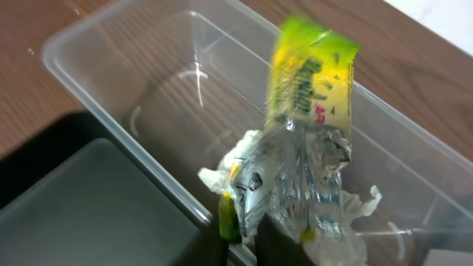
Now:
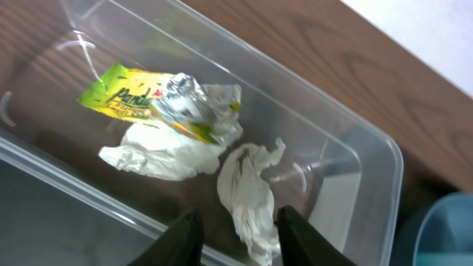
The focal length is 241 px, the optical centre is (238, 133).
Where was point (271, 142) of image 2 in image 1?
[366, 190]
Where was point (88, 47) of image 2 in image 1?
[201, 77]
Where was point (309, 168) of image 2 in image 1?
[409, 232]
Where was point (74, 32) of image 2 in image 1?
[194, 63]
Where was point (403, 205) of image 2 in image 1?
out of view
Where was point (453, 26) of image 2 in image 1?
out of view
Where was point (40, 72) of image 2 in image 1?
[163, 94]
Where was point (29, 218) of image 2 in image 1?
[132, 216]
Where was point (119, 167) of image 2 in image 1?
[212, 189]
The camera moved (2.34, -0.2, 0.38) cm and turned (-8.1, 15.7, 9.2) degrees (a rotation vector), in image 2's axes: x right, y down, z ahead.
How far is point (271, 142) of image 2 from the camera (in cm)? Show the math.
Match in image 1: (366, 190)
Lens distortion: small
Corrected for the turn = (366, 190) rotated by (8.1, -15.7, -9.2) degrees = (293, 137)
Disparity in x = 293 - 271 = 22 px
Pixels from centre = 293 - 238 = 55 px
Depth = (focal length × move right - pixels from centre × move ahead) / disparity = (241 × 2.34 - 55 × 0.38) / 22 = (563.94 - 20.9) / 22 = 543.04 / 22 = 24.7 cm
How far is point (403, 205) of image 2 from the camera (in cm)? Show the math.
Match in image 1: out of view, so can't triangulate
Estimated depth ≈ 28.4 cm
